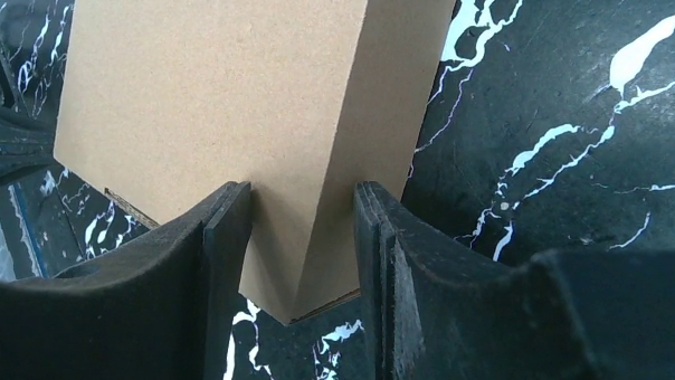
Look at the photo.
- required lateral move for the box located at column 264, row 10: left
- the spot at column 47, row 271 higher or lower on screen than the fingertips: lower
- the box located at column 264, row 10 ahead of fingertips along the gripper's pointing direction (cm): 4.6
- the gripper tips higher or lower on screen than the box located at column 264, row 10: lower
